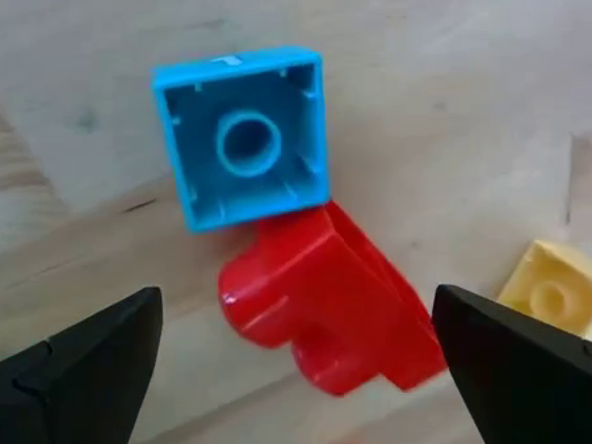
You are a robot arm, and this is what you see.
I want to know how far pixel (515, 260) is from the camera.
15.7 cm
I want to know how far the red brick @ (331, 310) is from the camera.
10.2 cm
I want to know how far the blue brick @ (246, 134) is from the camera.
9.0 cm
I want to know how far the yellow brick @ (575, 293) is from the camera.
14.1 cm
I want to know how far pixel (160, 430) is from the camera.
14.7 cm
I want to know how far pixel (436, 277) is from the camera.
14.9 cm
